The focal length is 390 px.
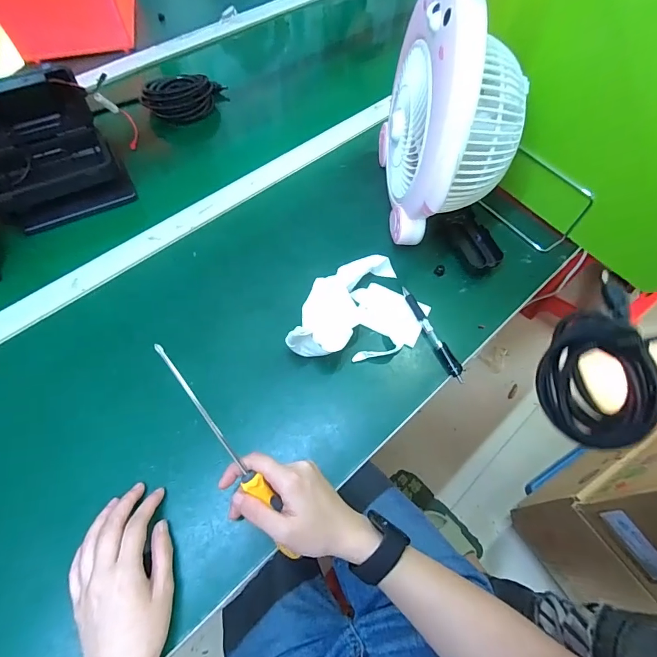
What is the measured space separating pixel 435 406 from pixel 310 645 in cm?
75.4

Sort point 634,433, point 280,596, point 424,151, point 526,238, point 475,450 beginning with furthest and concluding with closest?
1. point 475,450
2. point 526,238
3. point 280,596
4. point 424,151
5. point 634,433

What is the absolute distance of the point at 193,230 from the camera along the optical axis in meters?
0.558

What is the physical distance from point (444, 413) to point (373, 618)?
28.34 inches

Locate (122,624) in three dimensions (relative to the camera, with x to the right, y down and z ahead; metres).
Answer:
(-0.168, 0.240, 0.317)

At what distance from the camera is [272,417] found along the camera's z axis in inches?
17.59

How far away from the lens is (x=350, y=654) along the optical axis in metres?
0.433

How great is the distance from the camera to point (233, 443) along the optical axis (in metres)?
0.421

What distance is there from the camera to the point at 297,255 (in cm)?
56.0

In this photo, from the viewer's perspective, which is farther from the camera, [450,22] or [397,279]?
[397,279]

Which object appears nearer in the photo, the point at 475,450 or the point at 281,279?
the point at 281,279

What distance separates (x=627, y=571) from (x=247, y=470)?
665 millimetres

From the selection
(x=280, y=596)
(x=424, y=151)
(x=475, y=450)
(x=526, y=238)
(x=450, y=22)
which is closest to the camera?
(x=450, y=22)

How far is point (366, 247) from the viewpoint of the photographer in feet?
1.842

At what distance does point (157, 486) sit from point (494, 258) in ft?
1.657

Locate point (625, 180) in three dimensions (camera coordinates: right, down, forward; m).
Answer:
(0.372, -0.186, 0.490)

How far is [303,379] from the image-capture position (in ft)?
1.551

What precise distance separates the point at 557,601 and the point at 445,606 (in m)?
0.504

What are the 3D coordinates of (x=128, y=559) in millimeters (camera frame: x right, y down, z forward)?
(-174, 202, 340)

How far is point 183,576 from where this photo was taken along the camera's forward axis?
376 mm

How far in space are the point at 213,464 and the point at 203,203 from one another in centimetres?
38.1

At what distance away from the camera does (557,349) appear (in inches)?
14.92

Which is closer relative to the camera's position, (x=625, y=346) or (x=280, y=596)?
(x=625, y=346)
